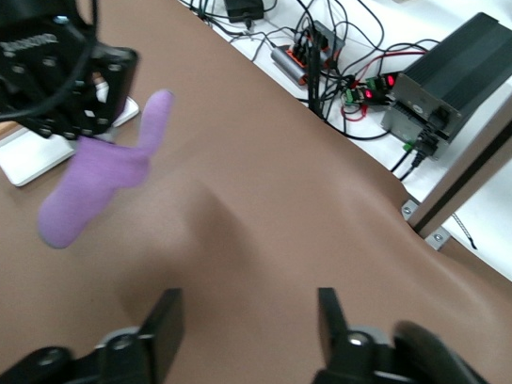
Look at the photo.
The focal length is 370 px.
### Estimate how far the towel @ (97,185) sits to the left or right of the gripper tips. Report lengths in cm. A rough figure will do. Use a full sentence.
Measured sideways from the fingers, the position of the towel @ (97,185) is 15 cm to the left.

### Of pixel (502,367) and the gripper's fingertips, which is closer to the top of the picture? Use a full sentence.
The gripper's fingertips are closer to the top edge than pixel (502,367).

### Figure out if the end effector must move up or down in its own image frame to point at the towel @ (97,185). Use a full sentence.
To line up on the towel @ (97,185), the camera view shows the gripper should go up.

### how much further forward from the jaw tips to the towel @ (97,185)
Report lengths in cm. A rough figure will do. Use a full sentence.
In the gripper's forward direction, the gap from the tips to the towel @ (97,185) measures 17 cm.

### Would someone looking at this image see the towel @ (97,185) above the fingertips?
Yes.

